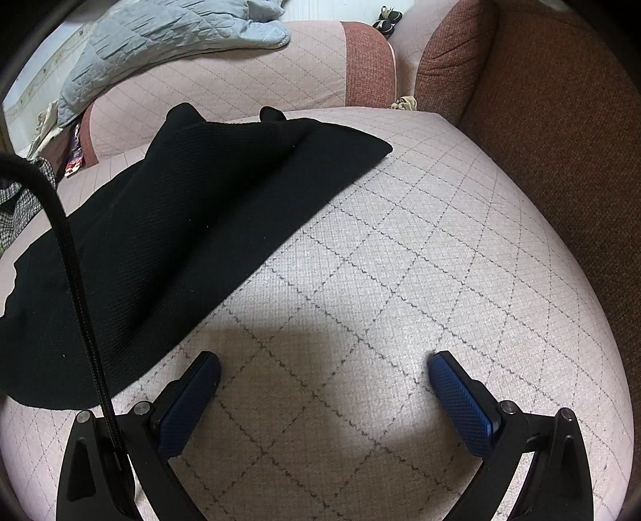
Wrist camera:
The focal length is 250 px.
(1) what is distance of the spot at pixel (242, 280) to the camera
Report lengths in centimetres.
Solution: 13.8 cm
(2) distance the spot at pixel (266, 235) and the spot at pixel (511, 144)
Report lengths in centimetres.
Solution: 40.2 cm
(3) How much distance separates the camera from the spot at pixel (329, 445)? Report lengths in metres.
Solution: 0.090 m
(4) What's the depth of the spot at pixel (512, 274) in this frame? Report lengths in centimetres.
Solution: 14.8 cm
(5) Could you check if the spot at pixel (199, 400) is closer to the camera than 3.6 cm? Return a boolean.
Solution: False
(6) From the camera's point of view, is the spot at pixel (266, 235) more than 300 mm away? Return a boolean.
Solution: False
